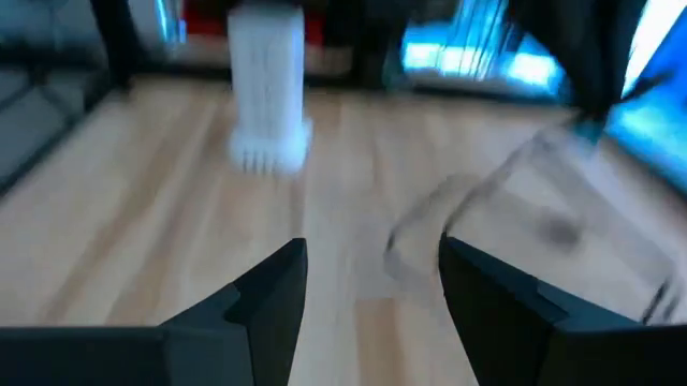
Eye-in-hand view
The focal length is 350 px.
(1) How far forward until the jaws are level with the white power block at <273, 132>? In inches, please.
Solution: 10.7 in forward.
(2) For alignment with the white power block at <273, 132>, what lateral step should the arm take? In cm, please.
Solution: Should be 8.6 cm left.
